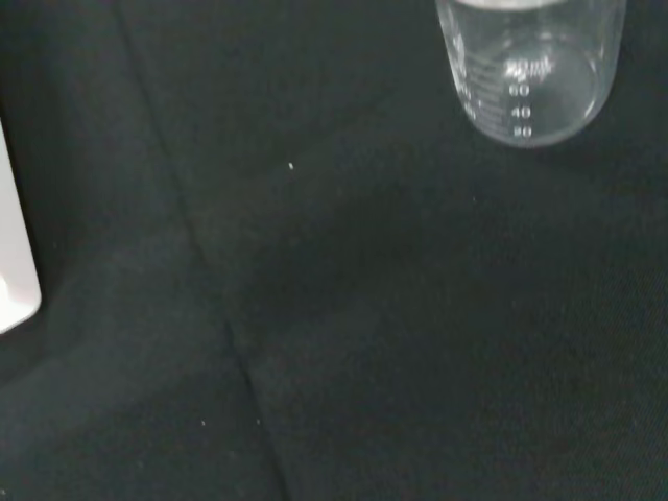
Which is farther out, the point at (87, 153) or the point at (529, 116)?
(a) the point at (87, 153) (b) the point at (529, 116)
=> a
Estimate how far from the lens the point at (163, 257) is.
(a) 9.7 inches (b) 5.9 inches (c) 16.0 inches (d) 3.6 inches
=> a
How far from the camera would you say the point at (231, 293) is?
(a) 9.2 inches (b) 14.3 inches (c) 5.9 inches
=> a
